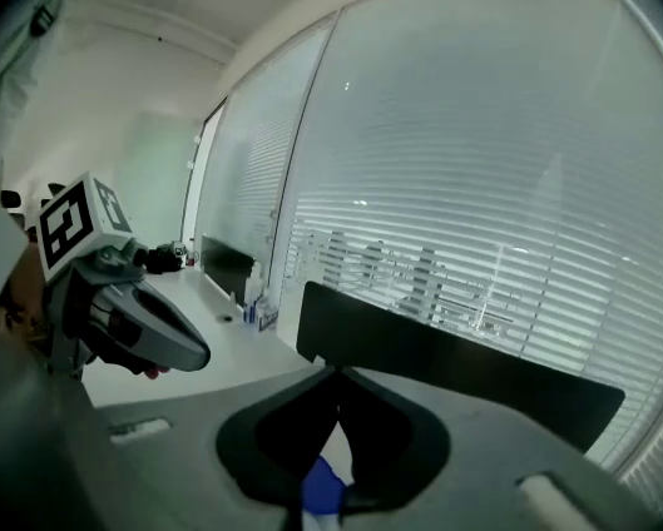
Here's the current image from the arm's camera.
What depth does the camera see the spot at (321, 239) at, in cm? Approx. 51.6 cm.
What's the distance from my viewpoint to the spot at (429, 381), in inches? Approx. 12.1 in.
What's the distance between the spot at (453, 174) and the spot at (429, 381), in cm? Approx. 40.5 cm.
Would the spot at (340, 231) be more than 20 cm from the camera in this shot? Yes.
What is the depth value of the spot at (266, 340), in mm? Approx. 572 mm.
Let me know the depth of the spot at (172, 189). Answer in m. Approx. 1.644 m.
